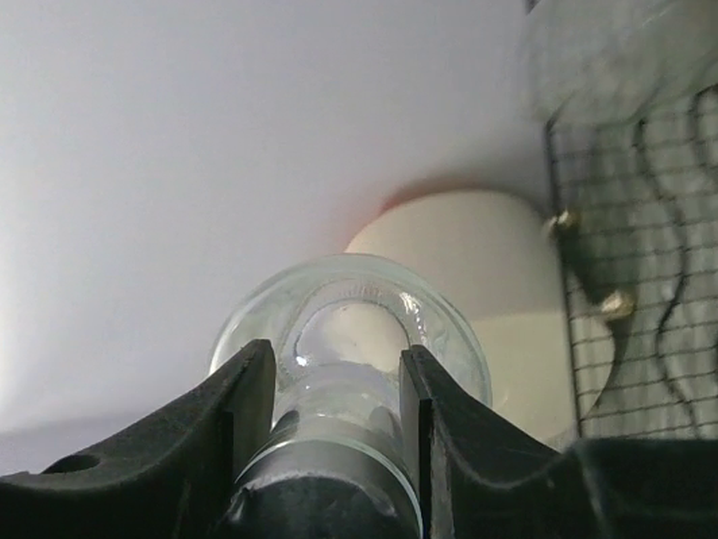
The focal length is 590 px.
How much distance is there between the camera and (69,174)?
0.511 meters

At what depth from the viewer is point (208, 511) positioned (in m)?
0.082

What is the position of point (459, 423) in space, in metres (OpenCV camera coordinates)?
(0.015, 0.024, 0.089)

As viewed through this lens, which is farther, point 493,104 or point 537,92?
point 493,104

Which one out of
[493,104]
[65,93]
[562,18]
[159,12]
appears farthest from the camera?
[493,104]

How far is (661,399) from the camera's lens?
0.486 metres

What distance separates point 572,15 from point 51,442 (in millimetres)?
906

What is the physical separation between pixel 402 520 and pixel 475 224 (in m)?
0.477

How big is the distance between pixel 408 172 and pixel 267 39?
0.628ft

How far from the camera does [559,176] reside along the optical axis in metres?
0.583

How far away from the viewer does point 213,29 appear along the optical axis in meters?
0.411

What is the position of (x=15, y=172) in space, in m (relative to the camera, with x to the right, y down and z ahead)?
(-0.293, -0.083, 0.499)

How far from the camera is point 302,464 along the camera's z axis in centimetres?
8.9

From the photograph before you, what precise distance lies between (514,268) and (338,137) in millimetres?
190

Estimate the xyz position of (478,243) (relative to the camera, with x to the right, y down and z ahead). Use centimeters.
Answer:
(10.7, -2.3, 52.6)

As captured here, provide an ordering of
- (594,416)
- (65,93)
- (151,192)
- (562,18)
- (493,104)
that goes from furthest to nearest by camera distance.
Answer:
(594,416), (151,192), (493,104), (65,93), (562,18)

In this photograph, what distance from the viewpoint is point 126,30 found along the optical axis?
1.323ft

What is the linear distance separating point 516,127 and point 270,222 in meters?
0.252

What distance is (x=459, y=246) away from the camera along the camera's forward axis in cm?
52.6

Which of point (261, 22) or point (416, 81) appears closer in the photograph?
point (261, 22)

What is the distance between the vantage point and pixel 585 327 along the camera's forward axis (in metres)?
0.487

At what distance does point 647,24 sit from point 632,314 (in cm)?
36.8

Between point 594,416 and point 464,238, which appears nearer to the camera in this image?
point 464,238
